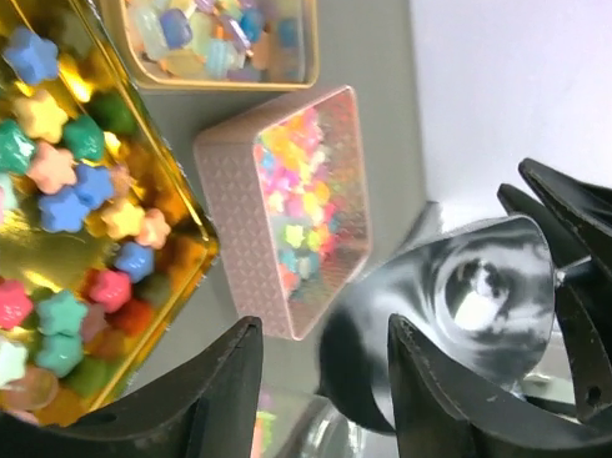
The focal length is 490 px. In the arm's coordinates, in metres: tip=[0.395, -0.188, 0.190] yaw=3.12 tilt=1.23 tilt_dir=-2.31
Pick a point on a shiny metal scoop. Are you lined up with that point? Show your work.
Shiny metal scoop: pixel (476, 285)
Going straight down, the gripper lands at: (30, 293)
Error right in the picture ≈ 0.052 m
Error up in the picture ≈ 0.009 m
Picture right, in the arm's axes = (cos(yaw), sin(yaw)) = (cos(3.12), sin(3.12)) = (-1.000, 0.022)
Picture up, in the arm's axes = (-sin(yaw), cos(yaw)) = (-0.022, -1.000)
Move = error right × picture right + error up × picture up = 0.052 × (-1.000, 0.022) + 0.009 × (-0.022, -1.000) = (-0.052, -0.008) m
Goal = tip + move = (0.395, -0.188) + (-0.052, -0.008) = (0.343, -0.196) m
Length of the move = √((-0.052)² + (-0.008)²) = 0.053 m
Lined up (within 0.02 m)? 0.053 ≥ 0.02, so no
